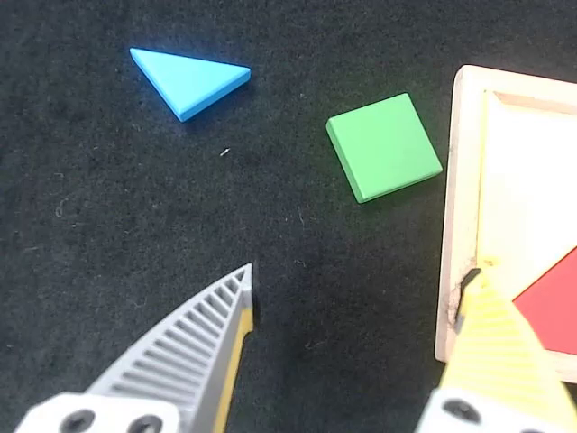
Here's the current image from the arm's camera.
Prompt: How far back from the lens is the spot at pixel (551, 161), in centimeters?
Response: 17.2 centimeters, roughly.

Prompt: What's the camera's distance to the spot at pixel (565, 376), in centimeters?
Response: Looks like 15.0 centimeters.

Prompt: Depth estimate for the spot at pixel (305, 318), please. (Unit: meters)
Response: 0.151 meters.

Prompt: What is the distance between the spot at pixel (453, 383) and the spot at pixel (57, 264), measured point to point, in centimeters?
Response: It's about 13.4 centimeters.

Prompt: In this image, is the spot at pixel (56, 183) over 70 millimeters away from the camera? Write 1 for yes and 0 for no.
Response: 1

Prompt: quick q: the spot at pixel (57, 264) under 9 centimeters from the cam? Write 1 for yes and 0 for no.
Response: 0

